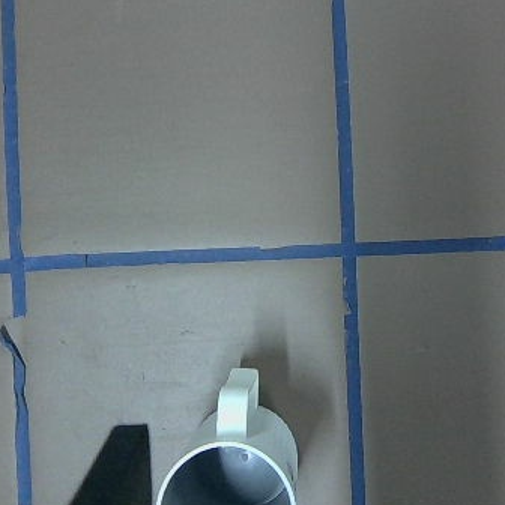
Relative to the gripper's fingertips, the cup seen at (227, 496) is positioned 7 cm to the left, 19 cm down and 31 cm forward.
